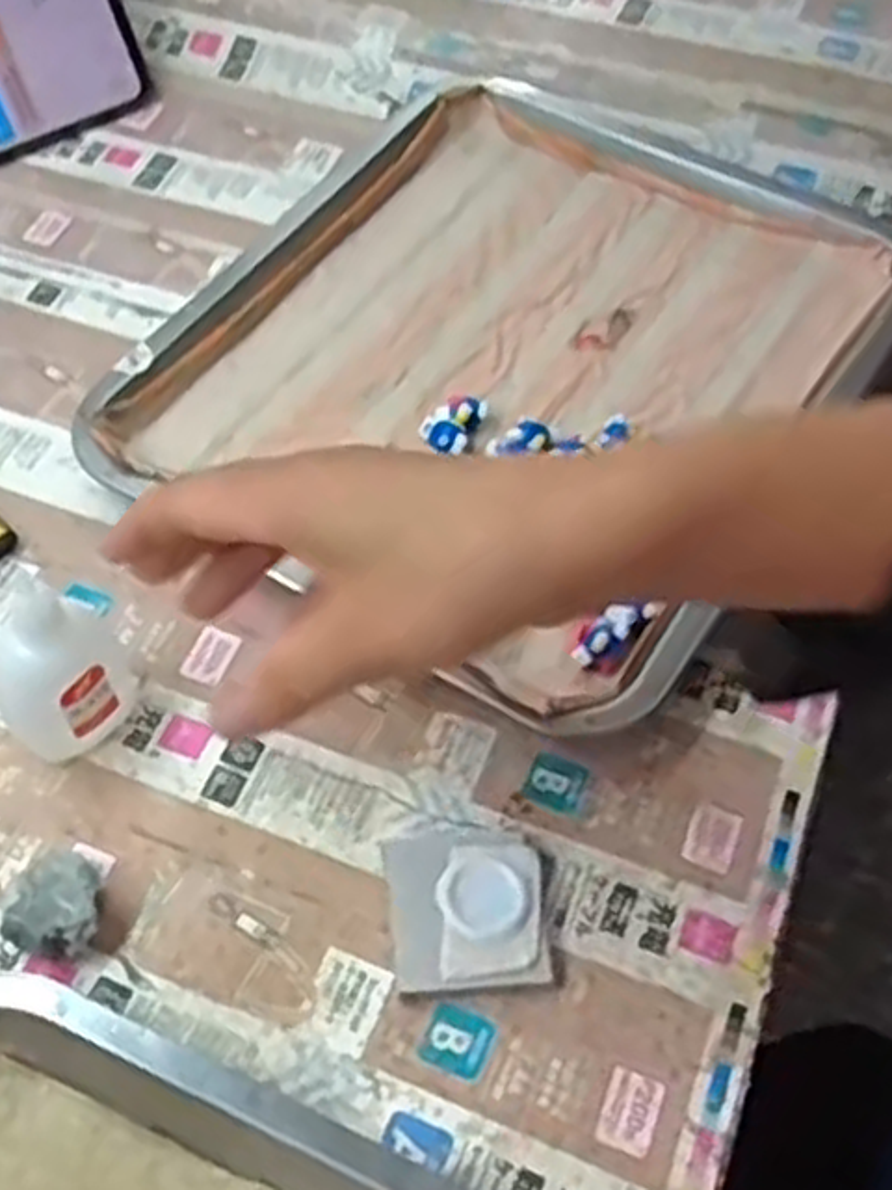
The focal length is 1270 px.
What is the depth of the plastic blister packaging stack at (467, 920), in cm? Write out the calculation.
Edges: (389, 910), (543, 910)
Actual size ≈ 4.9 cm
Apparent size = 543 − 389 = 154 px
Distance from the camera = focal length × actual size ÷ apparent size = 1270 × 4.9 ÷ 154 = 40.4 cm
